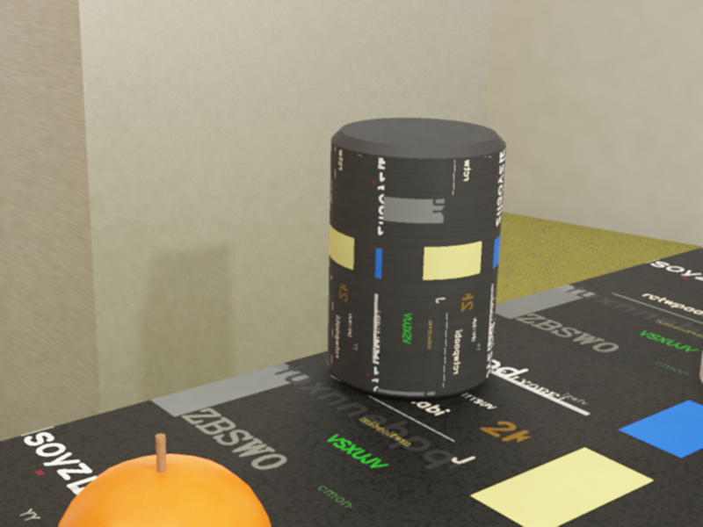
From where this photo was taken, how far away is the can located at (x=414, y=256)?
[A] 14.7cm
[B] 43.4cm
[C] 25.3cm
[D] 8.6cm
B
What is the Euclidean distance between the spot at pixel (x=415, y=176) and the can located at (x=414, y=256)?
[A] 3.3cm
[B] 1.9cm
A
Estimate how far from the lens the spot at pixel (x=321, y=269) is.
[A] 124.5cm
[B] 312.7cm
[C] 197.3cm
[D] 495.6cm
A
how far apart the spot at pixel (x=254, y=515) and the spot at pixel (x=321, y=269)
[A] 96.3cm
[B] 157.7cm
A
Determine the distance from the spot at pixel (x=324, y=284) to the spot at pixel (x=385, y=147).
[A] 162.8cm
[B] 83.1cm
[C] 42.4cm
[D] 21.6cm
B
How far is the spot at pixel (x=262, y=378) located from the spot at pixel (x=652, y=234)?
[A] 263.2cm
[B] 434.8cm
A
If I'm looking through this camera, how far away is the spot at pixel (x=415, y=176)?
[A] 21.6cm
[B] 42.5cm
B
